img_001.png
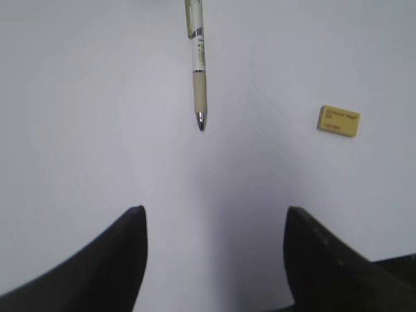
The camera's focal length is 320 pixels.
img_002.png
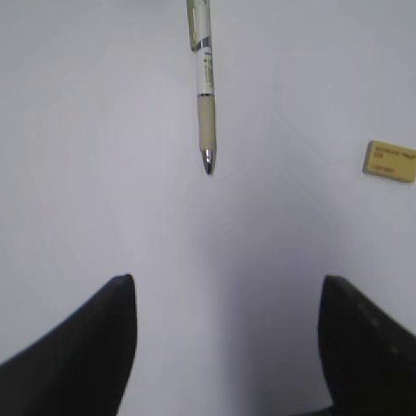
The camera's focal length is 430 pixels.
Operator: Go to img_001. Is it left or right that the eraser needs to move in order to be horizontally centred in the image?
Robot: left
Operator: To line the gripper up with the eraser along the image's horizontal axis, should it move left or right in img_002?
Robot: right
